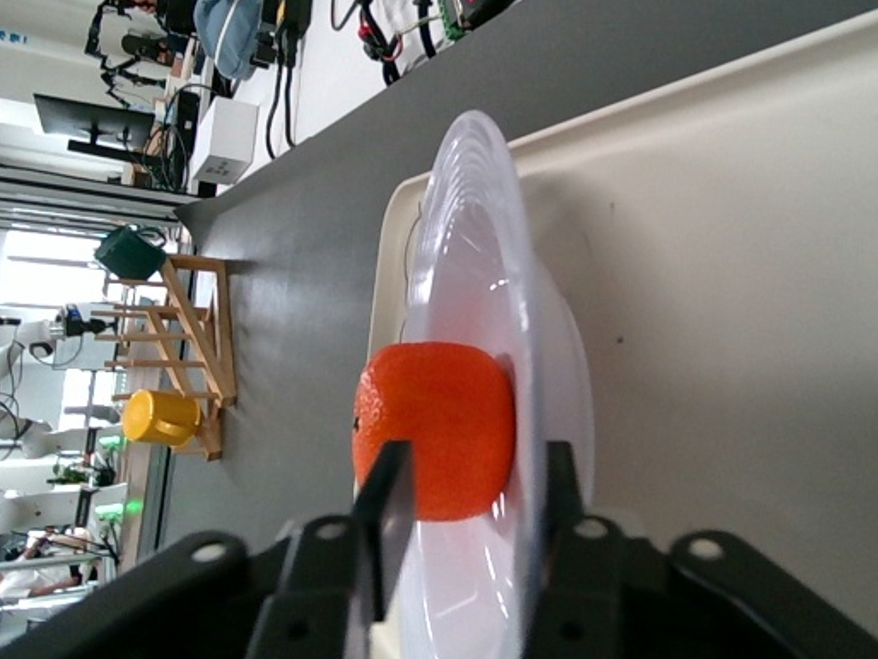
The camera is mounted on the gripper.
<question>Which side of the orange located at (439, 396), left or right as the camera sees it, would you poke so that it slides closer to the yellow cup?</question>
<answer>Right.</answer>
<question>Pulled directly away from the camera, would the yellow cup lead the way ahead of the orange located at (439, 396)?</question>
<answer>Yes.</answer>
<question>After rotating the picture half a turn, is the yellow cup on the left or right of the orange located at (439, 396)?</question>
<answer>Right.</answer>
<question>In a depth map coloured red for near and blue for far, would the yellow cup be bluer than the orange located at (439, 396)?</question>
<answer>Yes.</answer>
